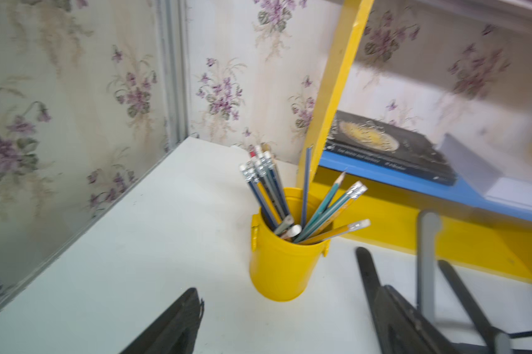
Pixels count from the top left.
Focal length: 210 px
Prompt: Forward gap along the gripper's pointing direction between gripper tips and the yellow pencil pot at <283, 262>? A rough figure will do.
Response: Still 11 cm.

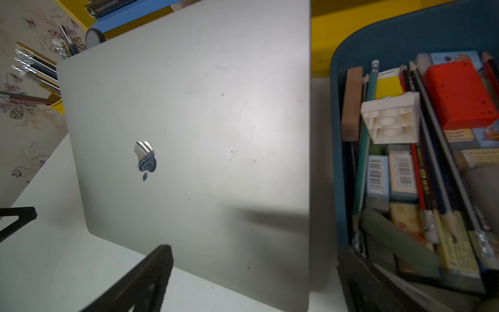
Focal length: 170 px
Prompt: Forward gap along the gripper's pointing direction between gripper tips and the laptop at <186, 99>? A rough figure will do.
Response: Still 8 cm.

